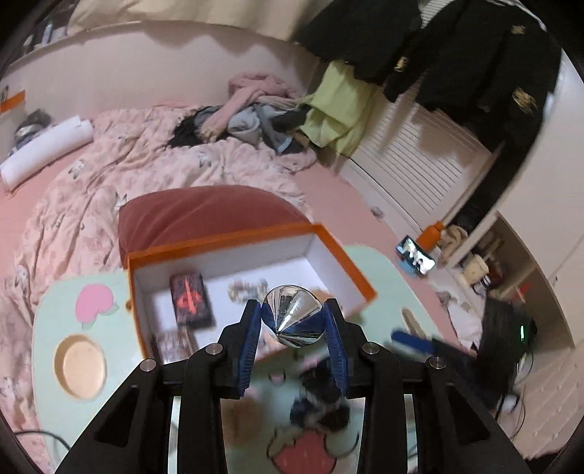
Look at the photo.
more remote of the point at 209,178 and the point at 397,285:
The point at 209,178.
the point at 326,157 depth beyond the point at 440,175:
42.1 cm.
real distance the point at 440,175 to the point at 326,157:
58.4 cm.
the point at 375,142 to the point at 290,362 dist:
92.1 cm.
